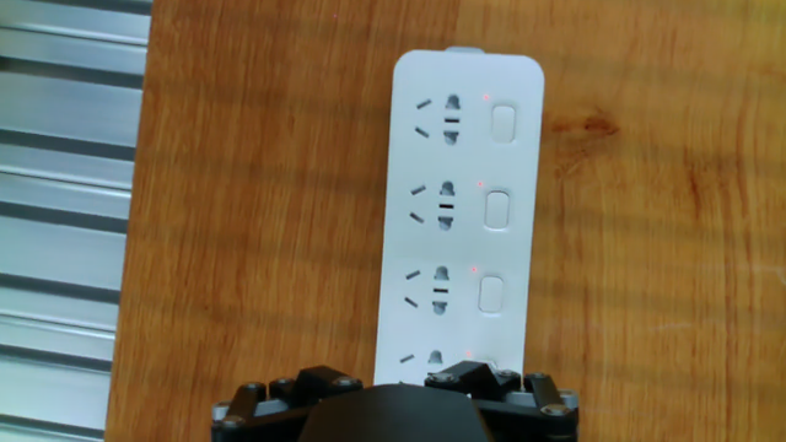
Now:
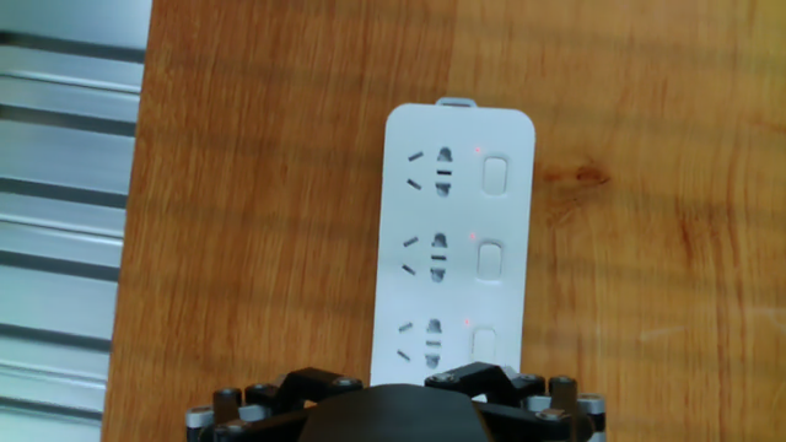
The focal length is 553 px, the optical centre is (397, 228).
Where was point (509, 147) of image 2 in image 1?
[517, 95]
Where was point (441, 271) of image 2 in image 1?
[449, 220]
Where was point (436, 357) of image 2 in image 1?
[443, 304]
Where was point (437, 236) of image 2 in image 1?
[445, 184]
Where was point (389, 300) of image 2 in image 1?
[397, 248]
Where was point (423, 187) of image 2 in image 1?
[430, 135]
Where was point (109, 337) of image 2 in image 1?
[117, 287]
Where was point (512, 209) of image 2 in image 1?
[520, 156]
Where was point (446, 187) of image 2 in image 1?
[454, 135]
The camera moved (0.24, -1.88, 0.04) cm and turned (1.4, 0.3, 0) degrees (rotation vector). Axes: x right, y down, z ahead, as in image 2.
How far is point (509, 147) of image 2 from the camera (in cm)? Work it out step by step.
Same point in image 1: (517, 95)
Lens distortion: small
Corrected for the turn = (517, 95) rotated by (-1.4, -0.3, 0) degrees = (513, 109)
Disparity in y = 109 - 147 = -38 px
Pixels from centre = 109 - 228 = -119 px
Depth = (focal length * move down - pixels from centre * move ahead) / disparity = (553 * (-1.88) - (-119) * 0.04) / (-38) = (-1039.64 - (-4.76)) / (-38) = -1034.88 / (-38) = 27.2 cm
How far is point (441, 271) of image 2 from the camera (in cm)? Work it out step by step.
Same point in image 1: (449, 220)
Lens distortion: small
Corrected for the turn = (449, 220) rotated by (-1.4, -0.3, 0) degrees = (446, 234)
Disparity in y = 234 - 271 = -37 px
Pixels from centre = 234 - 228 = 6 px
Depth = (focal length * move down - pixels from centre * move ahead) / disparity = (553 * (-1.88) - 6 * 0.04) / (-37) = (-1039.64 - 0.24) / (-37) = -1039.88 / (-37) = 28.1 cm
